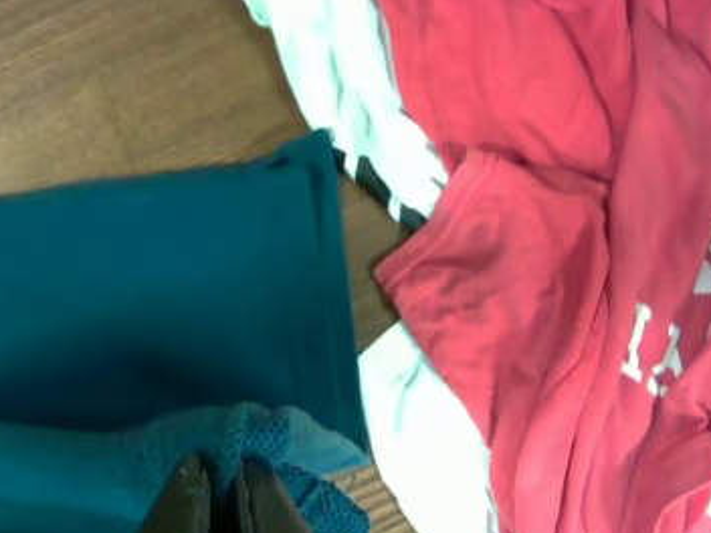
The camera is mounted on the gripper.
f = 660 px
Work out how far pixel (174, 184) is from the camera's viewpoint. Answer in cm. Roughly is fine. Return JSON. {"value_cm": 36}
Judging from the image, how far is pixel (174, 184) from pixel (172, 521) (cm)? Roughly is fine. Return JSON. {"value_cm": 32}
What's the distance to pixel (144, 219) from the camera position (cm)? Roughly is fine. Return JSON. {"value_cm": 36}
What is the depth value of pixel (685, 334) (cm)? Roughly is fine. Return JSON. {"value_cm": 37}
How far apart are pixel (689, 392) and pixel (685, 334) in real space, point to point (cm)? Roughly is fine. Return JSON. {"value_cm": 3}
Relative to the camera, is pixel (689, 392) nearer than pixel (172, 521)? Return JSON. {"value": false}
